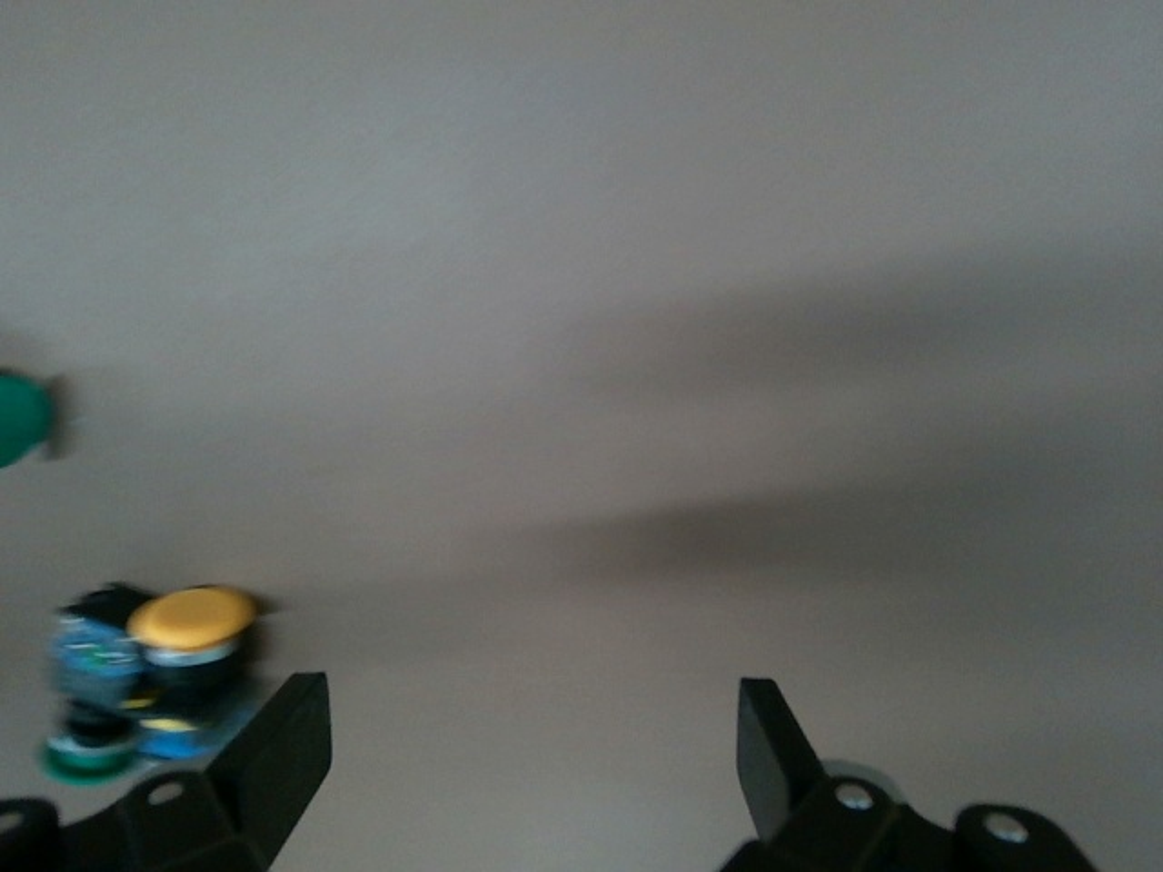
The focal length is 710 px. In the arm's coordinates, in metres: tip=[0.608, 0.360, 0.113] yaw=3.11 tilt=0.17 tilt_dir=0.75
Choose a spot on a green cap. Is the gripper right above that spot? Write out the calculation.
Green cap: at (20, 413)
Where the gripper would land: (590, 524)
Error right in the image ~ -0.220 m
Error up in the image ~ 0.046 m
Image right, in the arm's axes = (cos(yaw), sin(yaw)) = (cos(3.11), sin(3.11)) = (-1.000, 0.032)
Image up, in the arm's axes = (-sin(yaw), cos(yaw)) = (-0.032, -1.000)
Move = error right * image right + error up * image up = -0.220 * (-1.000, 0.032) + 0.046 * (-0.032, -1.000) = (0.219, -0.053) m
Goal = tip + move = (0.608, 0.360) + (0.219, -0.053) = (0.827, 0.307) m
Length of the move = sqrt(0.219**2 + (-0.053)**2) = 0.225 m
Lined up (within 0.02 m)? 0.225 >= 0.02, so no
